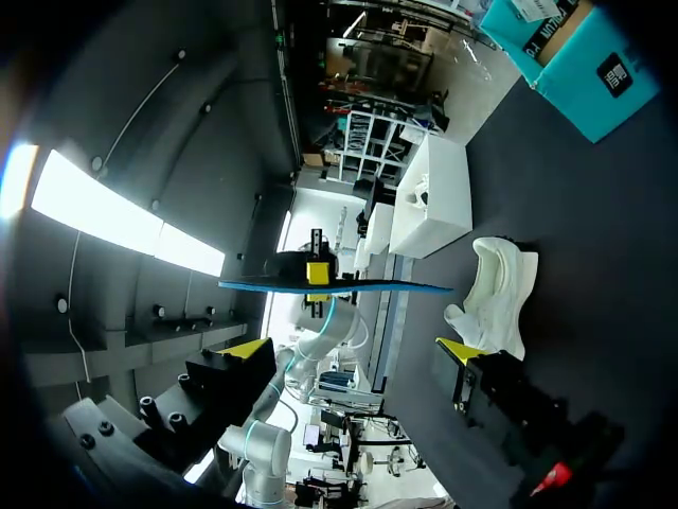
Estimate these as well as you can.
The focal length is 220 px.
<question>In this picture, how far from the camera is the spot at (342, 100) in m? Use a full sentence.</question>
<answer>The depth of the spot at (342, 100) is 2.66 m.</answer>
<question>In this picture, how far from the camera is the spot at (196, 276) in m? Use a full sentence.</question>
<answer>The range from the camera to the spot at (196, 276) is 2.95 m.</answer>
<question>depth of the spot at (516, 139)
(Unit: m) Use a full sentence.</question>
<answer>The depth of the spot at (516, 139) is 0.35 m.</answer>
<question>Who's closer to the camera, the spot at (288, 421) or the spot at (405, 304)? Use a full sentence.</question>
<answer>In the depth comparison of the spot at (288, 421) and the spot at (405, 304), the closer one is the spot at (405, 304).</answer>
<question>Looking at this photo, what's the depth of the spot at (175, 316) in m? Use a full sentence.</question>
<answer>The depth at the spot at (175, 316) is 2.44 m.</answer>
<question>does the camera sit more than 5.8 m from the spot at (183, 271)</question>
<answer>No.</answer>
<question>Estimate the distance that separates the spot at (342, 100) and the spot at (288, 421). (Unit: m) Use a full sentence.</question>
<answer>The 3D distance between the spot at (342, 100) and the spot at (288, 421) comes to 6.41 m.</answer>
